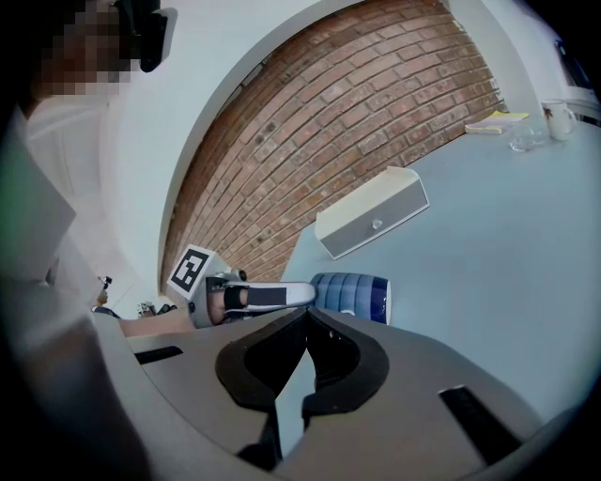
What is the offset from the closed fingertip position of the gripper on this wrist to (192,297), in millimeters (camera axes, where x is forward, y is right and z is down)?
(16, -117, 10)

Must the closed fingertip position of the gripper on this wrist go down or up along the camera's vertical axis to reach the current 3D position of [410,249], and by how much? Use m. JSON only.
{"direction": "up", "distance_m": 0.036}

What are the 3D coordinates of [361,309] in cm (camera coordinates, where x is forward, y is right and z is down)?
(13.3, 5.6, 7.3)

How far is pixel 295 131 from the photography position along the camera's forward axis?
47.2cm

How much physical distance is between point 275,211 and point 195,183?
1.745 ft

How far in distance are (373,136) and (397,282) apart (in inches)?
20.24

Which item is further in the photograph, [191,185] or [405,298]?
[191,185]

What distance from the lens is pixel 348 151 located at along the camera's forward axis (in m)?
0.477

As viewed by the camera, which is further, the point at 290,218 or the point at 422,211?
the point at 290,218

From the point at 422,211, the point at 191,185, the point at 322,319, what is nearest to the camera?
the point at 322,319

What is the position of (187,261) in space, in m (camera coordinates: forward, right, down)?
(0.151, -0.156, 0.029)

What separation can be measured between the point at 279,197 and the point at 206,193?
1.530 ft

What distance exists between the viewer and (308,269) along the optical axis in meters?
0.380

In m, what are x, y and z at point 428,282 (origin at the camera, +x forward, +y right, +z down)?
(0.149, 0.160, 0.057)

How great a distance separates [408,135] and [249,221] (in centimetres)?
82.7

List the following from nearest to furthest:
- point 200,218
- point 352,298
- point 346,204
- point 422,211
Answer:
point 352,298
point 422,211
point 346,204
point 200,218

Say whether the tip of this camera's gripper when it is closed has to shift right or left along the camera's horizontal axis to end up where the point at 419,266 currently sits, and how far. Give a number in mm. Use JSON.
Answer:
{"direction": "right", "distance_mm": 172}

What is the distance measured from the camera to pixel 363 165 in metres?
0.493

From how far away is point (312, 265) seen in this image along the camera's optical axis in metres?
0.381

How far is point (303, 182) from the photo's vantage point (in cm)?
57.7

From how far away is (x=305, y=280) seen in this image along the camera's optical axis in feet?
1.136

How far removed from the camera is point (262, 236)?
0.781m

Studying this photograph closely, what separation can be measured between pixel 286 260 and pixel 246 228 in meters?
0.304

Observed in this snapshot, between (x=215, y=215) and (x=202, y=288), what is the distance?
0.804 metres

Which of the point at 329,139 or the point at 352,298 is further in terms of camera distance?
the point at 329,139

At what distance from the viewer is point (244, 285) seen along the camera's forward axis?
145 mm

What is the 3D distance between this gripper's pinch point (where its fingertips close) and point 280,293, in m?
0.046
